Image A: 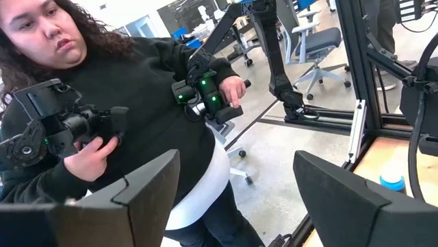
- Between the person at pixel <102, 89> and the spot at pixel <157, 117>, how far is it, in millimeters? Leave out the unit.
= 136
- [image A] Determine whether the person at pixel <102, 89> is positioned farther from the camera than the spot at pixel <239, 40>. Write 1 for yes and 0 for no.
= 0
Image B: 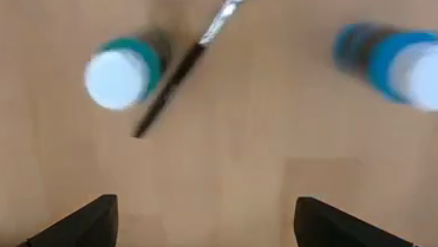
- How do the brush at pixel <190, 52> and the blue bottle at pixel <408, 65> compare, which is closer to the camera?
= blue bottle
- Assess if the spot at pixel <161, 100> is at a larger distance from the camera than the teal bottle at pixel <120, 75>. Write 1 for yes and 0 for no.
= 1
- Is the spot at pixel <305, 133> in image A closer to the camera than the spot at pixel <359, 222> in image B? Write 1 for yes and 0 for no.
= 0
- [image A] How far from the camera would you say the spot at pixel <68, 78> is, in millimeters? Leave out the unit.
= 489
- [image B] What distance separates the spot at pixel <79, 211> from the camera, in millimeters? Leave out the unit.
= 87
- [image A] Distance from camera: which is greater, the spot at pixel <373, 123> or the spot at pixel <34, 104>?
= spot at pixel <373, 123>
